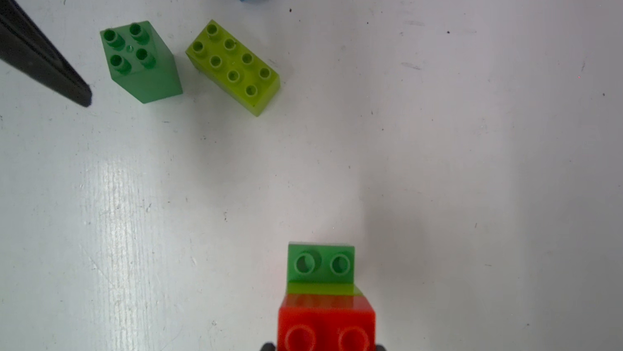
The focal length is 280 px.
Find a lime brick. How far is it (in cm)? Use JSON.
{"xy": [222, 57], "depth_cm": 20.6}
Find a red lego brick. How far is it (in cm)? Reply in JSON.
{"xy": [327, 325], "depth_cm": 8.9}
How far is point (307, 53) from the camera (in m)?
0.234
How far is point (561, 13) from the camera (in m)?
0.262
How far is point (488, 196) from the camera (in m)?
0.244
